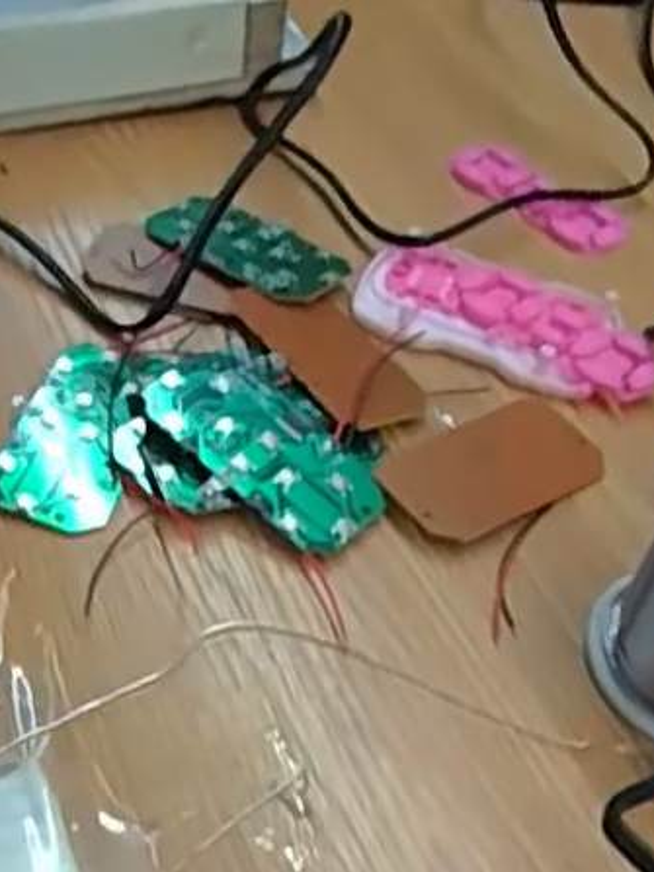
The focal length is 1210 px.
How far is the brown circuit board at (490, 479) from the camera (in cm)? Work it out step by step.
Edge pixels: (402, 510), (576, 426)
True size ≈ 5.9 cm
Size in the image = √((576 − 402)² + (510 − 426)²) = 193 px
Distance = focal length × true size ÷ size in the image = 1210 × 5.9 ÷ 193 = 37.0 cm
